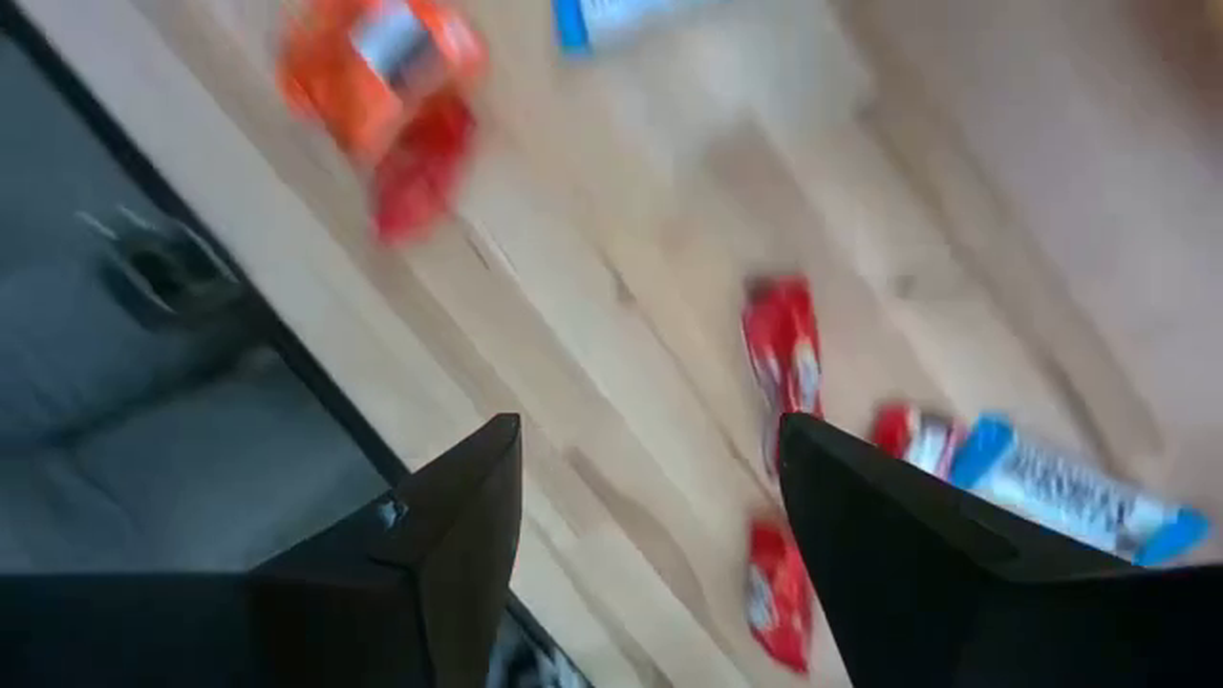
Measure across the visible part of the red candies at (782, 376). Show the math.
True size ~ 2.8 cm
Edges: (757, 381), (821, 370)
Size in the image = sqrt((821 - 757)**2 + (381 - 370)**2) = 65 px
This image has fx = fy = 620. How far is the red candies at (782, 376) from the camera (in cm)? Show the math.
Distance = focal length * true size / size in the image = 620 * 2.8 / 65 = 26.7 cm
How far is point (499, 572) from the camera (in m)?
0.088
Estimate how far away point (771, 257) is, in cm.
26.4
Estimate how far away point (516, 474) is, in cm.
9.7
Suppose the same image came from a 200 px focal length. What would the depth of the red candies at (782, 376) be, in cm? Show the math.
Distance = focal length * true size / size in the image = 200 * 2.8 / 65 = 8.6 cm
